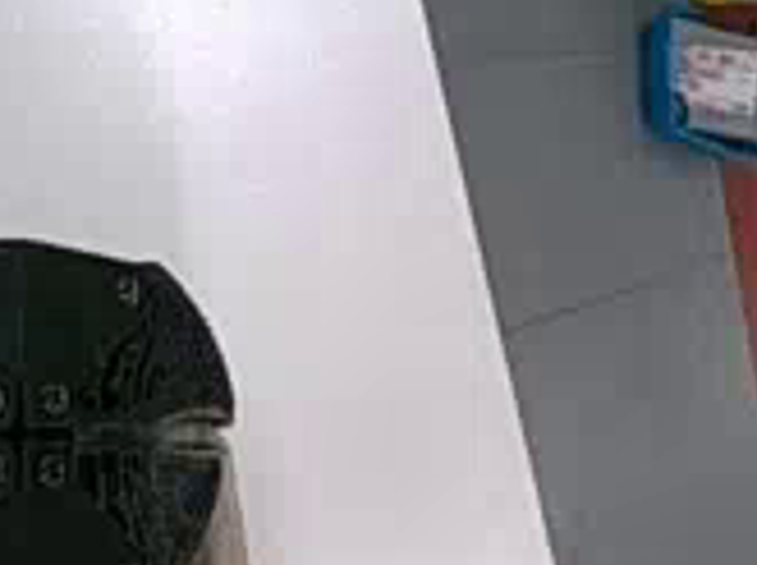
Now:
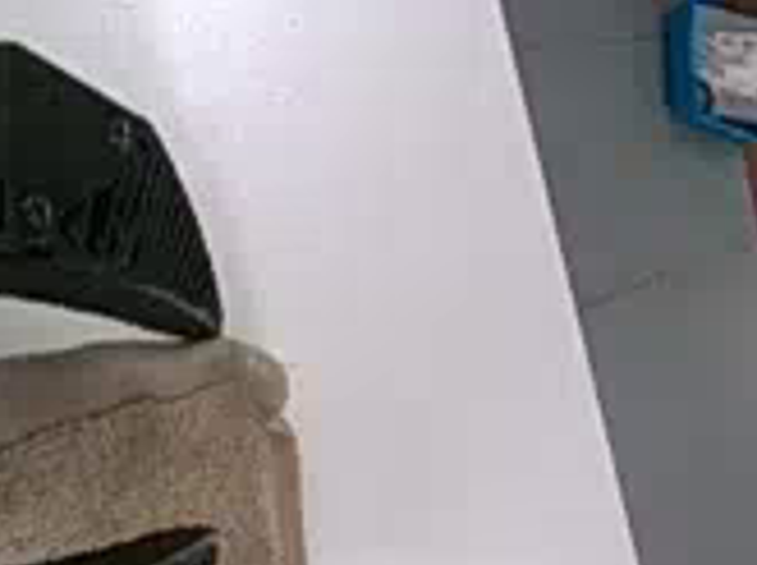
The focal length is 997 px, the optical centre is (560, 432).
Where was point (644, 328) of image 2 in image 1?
[614, 338]
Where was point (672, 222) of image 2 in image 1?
[644, 234]
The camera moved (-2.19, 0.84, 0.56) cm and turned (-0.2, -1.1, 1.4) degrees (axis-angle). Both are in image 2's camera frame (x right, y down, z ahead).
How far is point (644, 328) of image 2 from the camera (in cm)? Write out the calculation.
Same point in image 1: (614, 338)
Lens distortion: small
Corrected for the turn = (614, 338) rotated by (0.2, 1.1, -1.4) degrees = (631, 333)
Disparity in x = 631 - 644 = -13 px
Pixels from centre = 631 - 560 = 71 px
Depth = (focal length · move right - pixels from centre · move ahead) / disparity = (997 · (-2.19) - 71 · 0.56) / (-13) = (-2183.43 - 39.76) / (-13) = -2223.19 / (-13) = 171.0 cm
